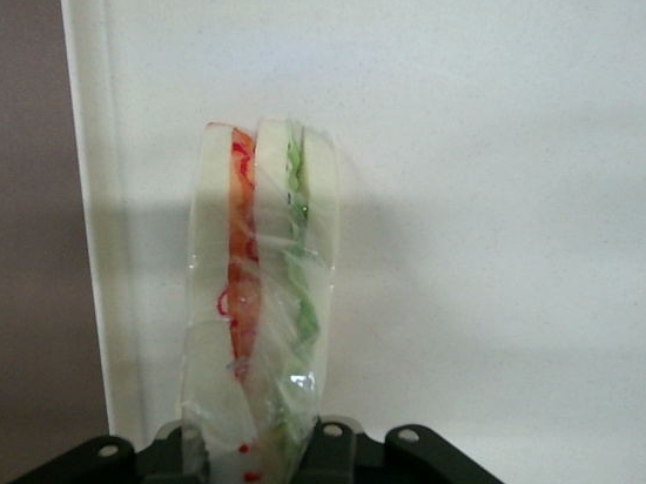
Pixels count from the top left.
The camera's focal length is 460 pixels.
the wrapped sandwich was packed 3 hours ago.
(1) How long would a straight line from the surface at (475, 118) to the surface at (160, 203) be?
Solution: They're about 13.1 centimetres apart.
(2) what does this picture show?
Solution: a plastic-wrapped sandwich is between the black jaws of a gripper, over a pale speckled surface.
(3) In this picture, how far from the camera is the sandwich at pixel (263, 309)?
Solution: Around 17.2 centimetres.
(4) If you stretched a string from the surface at (17, 160) straight to the sandwich at pixel (263, 309), how long would it be?
Solution: Roughly 12.8 centimetres.
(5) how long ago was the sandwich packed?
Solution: it was packed 3 hours ago.
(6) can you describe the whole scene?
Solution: a sandwich with white bread, an orange-red filling and a green filling sits in clear plastic wrap. black gripper jaws come in from the bottom edge around it. behind it is a plain off-white surface with a raised edge, and a darker brownish-grey area runs along the left.
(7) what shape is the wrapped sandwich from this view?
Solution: it looks long and narrow, tapering a bit toward the bottom.
(8) Which of these two is further from the camera: the surface at (68, 432), the surface at (230, 34)?
Solution: I think the surface at (68, 432).
